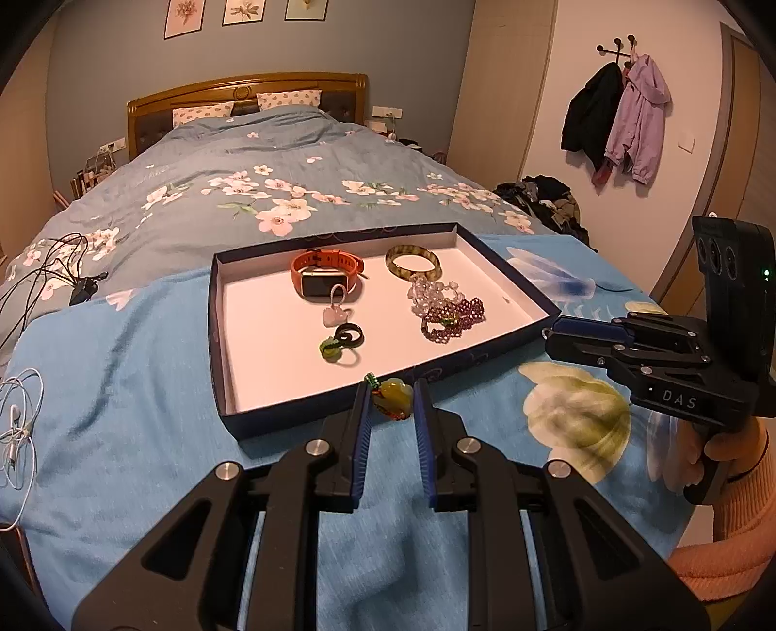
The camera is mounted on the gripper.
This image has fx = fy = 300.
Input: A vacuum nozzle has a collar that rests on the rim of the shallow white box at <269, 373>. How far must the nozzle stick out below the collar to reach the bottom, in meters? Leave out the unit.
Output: 0.028
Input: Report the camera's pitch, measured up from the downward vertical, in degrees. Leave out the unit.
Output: 48
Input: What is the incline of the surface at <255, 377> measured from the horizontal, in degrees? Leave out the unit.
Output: 0
